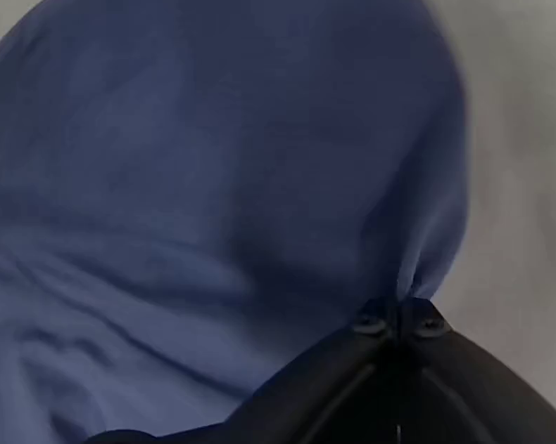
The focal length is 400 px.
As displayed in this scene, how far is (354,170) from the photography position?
136 millimetres

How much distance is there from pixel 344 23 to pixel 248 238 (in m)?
0.089

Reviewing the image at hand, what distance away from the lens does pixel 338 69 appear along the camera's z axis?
13.8 centimetres

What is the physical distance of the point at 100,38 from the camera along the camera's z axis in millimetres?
174

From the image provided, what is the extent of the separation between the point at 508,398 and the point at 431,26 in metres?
0.127

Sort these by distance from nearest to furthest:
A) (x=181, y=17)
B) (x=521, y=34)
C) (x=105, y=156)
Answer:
1. (x=521, y=34)
2. (x=181, y=17)
3. (x=105, y=156)

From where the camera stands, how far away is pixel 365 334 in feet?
0.312

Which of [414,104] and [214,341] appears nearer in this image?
[414,104]

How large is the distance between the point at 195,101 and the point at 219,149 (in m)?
0.024

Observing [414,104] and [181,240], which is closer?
[414,104]

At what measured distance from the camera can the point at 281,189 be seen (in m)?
0.146

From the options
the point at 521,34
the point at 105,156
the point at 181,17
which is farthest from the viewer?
the point at 105,156

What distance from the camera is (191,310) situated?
0.521 ft

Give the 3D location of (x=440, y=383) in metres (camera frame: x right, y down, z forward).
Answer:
(0.031, 0.036, 0.077)

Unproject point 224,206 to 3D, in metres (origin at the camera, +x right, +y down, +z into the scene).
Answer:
(-0.021, -0.006, 0.155)

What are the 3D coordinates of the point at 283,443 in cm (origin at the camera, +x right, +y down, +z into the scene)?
(-0.1, 3.9, 6.5)

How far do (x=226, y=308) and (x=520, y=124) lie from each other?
12.7 cm

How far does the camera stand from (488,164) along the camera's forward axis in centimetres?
11.9

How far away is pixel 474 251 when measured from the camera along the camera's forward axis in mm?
119

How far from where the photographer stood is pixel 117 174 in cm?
17.7

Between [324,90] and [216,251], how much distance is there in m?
0.074

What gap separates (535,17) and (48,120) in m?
0.239

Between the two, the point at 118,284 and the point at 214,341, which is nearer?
the point at 214,341
